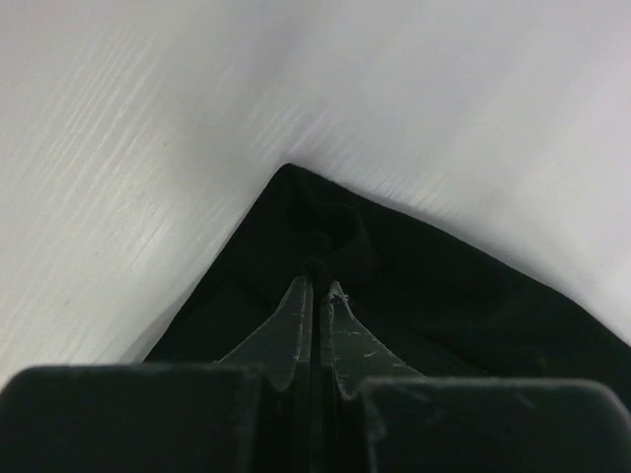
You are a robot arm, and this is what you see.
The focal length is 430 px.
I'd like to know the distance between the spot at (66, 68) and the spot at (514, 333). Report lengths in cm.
23.3

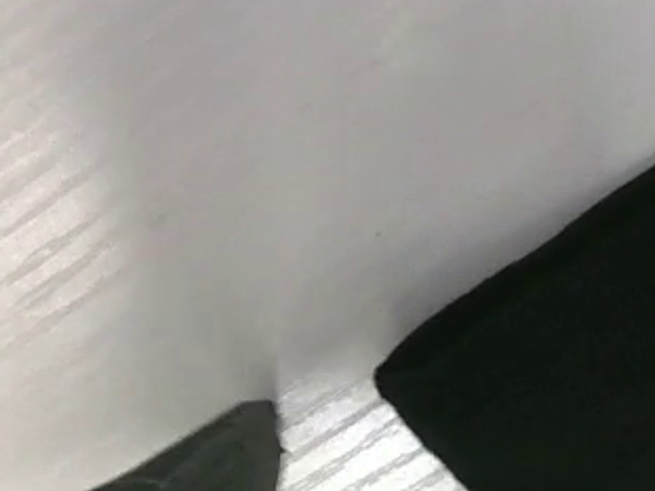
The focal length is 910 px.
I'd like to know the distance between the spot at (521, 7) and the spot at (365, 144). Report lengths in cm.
3.0

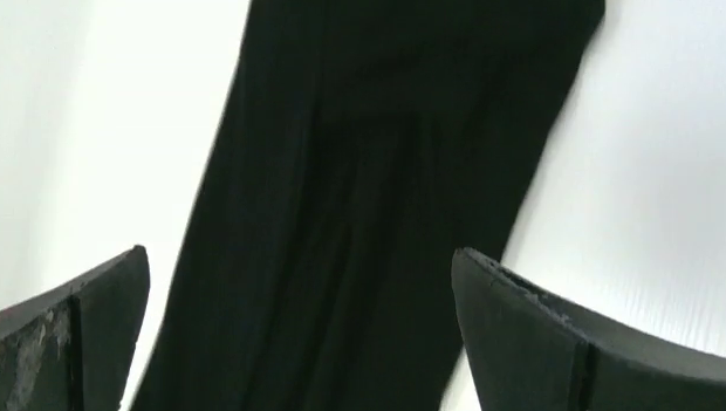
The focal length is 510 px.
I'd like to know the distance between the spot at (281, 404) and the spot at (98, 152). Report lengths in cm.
26.5

